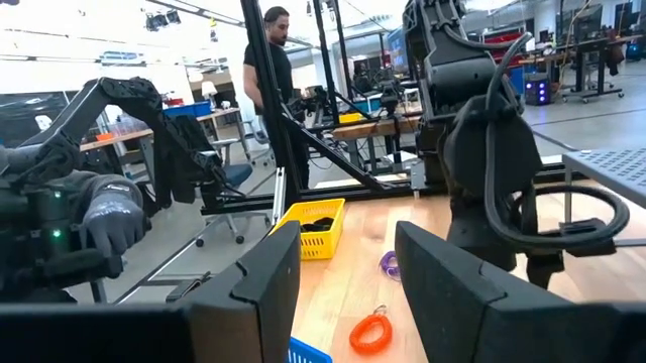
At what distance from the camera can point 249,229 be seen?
9.986 feet

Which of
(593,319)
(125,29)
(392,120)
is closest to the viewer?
(593,319)

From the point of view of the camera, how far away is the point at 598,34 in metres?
4.587

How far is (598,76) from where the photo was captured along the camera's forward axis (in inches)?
186.47

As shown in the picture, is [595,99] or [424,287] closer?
[424,287]

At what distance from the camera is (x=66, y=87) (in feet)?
14.529

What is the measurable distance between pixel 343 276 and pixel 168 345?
489mm

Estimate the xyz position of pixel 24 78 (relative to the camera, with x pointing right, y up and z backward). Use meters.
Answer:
(-3.708, 1.264, -4.065)

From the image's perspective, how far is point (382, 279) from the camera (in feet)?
1.558

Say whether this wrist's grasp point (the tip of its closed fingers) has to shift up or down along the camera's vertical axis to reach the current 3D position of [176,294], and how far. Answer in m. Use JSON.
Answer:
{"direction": "down", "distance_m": 0.139}

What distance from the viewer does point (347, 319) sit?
1.343ft

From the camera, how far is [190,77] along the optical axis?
4995mm

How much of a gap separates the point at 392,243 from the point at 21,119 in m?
4.888

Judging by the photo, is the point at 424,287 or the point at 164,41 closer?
the point at 424,287

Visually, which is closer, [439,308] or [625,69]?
[439,308]

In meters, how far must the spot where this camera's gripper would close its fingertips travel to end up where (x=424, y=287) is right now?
0.031

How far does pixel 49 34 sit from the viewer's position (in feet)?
13.959

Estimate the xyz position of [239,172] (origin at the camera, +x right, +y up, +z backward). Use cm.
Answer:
(-66.9, 5.2, -268.6)

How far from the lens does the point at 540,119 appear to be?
4.292m

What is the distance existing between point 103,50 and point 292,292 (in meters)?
5.836

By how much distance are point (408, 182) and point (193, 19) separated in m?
5.120

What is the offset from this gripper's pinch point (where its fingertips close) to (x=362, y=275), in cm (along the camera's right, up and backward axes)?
(5.2, -12.8, -38.6)

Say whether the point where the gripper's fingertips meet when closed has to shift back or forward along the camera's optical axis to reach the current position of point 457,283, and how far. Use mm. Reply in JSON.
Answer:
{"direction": "back", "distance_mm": 42}

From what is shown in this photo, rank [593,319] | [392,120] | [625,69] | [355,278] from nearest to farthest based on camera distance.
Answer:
[593,319], [355,278], [392,120], [625,69]

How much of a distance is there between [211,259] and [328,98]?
1.509 m

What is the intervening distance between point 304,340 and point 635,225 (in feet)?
1.671

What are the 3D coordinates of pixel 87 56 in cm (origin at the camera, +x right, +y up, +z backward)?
(-329.5, 172.2, -457.0)
